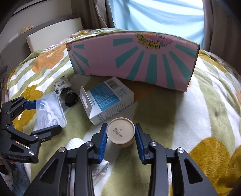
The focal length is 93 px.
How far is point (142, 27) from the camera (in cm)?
77.9
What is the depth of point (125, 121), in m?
0.113
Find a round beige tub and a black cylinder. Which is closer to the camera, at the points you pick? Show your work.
Round beige tub: pixel (120, 131), depth ≈ 10.5 cm
Black cylinder: pixel (70, 98), depth ≈ 17.9 cm
Depths: 10.5 < 17.9
Closer: round beige tub
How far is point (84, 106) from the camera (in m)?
0.152
